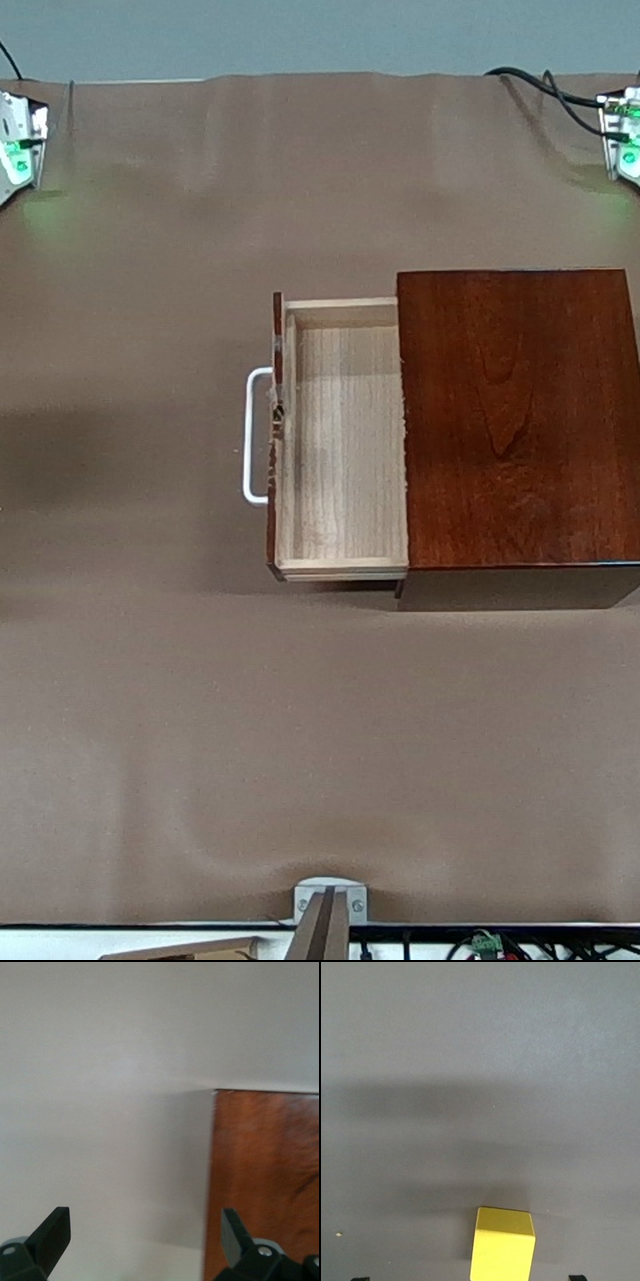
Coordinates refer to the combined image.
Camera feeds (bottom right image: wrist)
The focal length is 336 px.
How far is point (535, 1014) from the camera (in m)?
0.267
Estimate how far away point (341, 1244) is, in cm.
33.3
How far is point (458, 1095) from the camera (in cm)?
28.7
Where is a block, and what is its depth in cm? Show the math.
Position in the image: (503, 1247)
Edge pixels: (474, 1244), (533, 1251)
Span in the image = sqrt((533 - 474)**2 + (1251 - 1244)**2) = 59 px
True span ~ 4.9 cm
Depth = focal length * true span / span in the image = 336 * 4.9 / 59 = 27.9 cm
